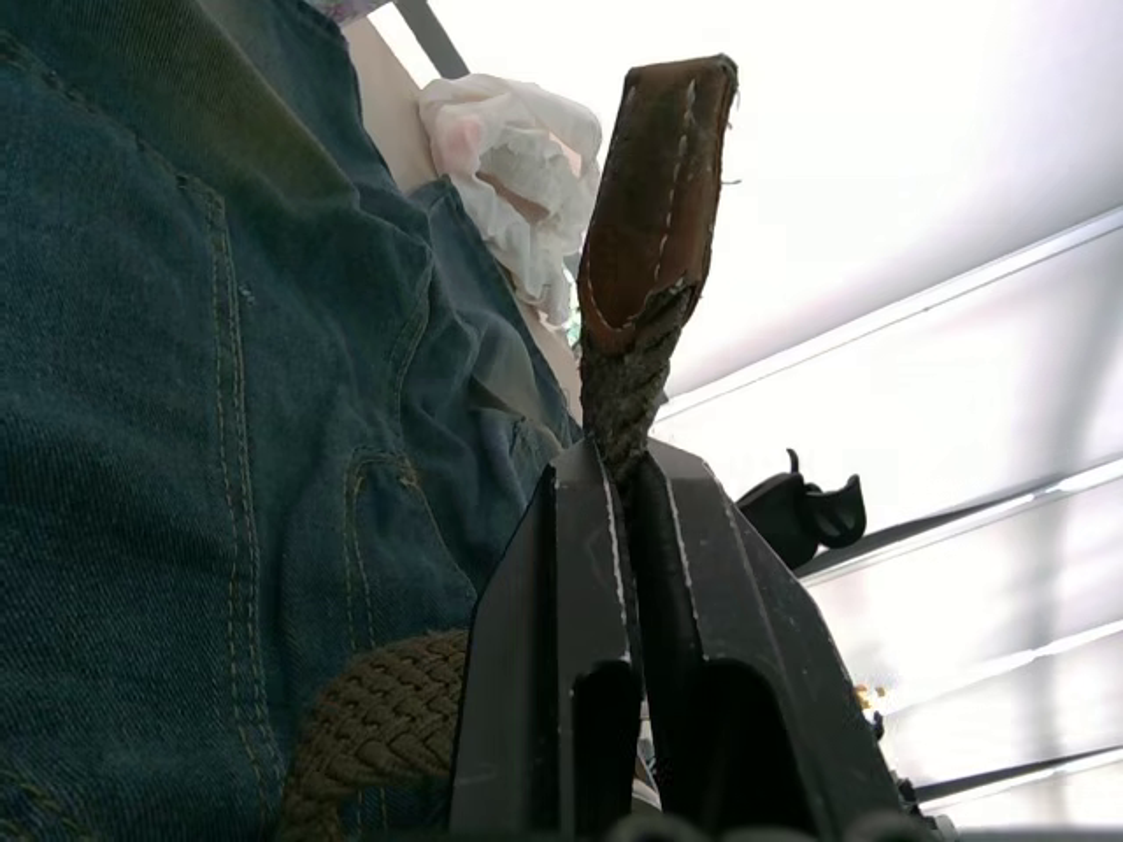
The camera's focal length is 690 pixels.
Roughly how far is the denim shorts from the braided belt in the actual scene? Answer in centimeters. Roughly 14.1 cm in a straight line.
Need the braided belt's length. Answer in centimeters. I'd put the braided belt at 5.1 cm.
I'd like the distance from the camera to the braided belt. Answer in centimeters. About 8.4 cm.
